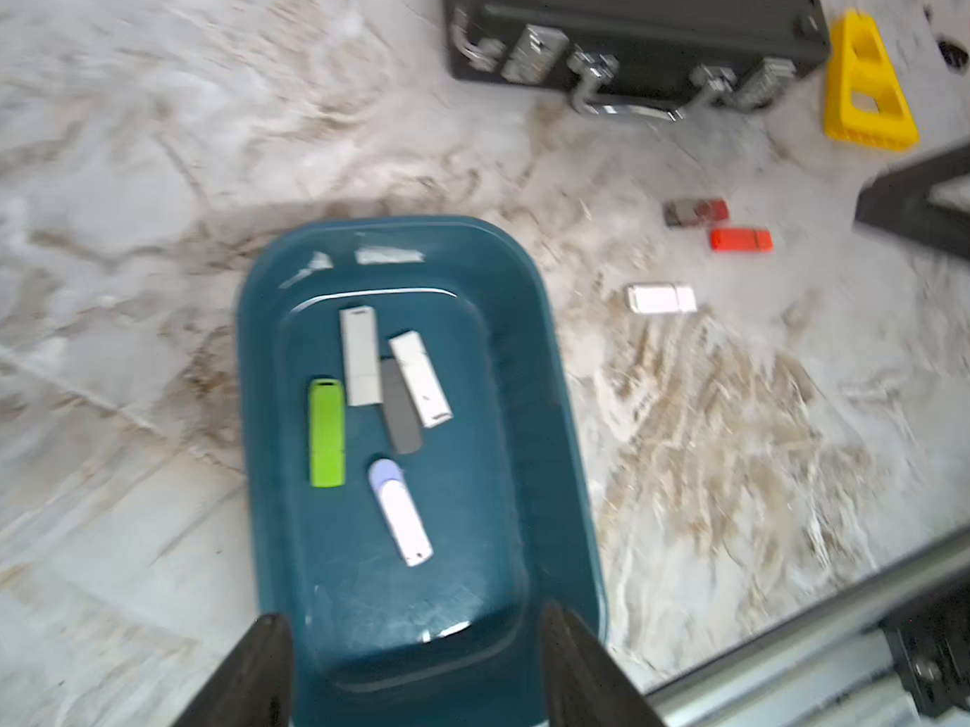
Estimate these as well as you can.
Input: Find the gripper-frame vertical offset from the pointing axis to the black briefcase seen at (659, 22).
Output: up: 5.4 in
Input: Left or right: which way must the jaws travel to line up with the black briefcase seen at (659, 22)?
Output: right
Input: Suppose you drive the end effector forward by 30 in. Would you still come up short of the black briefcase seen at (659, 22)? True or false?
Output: false
